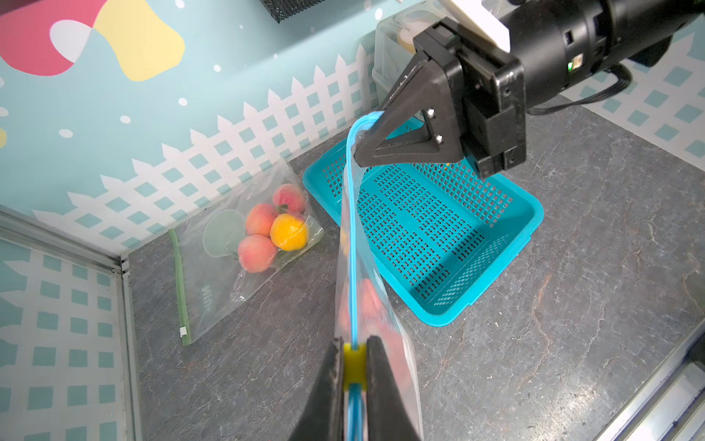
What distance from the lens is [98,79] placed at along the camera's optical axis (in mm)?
388

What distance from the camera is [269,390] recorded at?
401 millimetres

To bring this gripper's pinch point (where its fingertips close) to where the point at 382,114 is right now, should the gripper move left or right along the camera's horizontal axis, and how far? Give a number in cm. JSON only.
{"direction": "right", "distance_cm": 1.9}

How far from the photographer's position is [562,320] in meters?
0.396

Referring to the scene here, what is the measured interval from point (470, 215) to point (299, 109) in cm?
46.5

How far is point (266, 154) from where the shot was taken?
2.117 ft

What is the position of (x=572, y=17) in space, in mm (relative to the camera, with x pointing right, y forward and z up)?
(118, 134, 100)

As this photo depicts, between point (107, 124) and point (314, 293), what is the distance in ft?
1.501

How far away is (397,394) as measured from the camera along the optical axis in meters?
0.068

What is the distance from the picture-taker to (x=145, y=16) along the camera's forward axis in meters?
0.374

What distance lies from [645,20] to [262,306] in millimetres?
543

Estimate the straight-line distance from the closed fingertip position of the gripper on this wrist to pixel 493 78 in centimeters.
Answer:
13.8

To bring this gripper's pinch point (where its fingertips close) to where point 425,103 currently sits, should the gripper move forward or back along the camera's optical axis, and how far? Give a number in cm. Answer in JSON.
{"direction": "forward", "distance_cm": 6.5}

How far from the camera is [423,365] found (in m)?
0.392

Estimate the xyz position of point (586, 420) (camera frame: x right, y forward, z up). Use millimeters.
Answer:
(314, 336, -265)

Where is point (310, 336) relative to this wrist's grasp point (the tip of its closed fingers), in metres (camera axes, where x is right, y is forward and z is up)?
(-0.080, 0.339, -0.152)

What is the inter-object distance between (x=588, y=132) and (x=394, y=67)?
47.1cm

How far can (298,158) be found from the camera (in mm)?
651

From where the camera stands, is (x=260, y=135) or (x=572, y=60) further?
(x=260, y=135)

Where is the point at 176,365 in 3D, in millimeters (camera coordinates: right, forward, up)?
(-319, 438, -253)

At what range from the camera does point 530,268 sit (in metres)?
0.441

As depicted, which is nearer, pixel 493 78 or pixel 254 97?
pixel 493 78

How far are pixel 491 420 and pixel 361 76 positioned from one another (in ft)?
2.351

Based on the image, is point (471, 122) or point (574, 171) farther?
point (574, 171)

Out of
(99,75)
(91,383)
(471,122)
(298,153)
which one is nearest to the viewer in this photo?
(471,122)

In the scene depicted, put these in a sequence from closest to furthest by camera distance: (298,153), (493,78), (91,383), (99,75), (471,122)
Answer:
(493,78)
(471,122)
(99,75)
(91,383)
(298,153)

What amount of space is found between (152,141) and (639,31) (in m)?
0.653
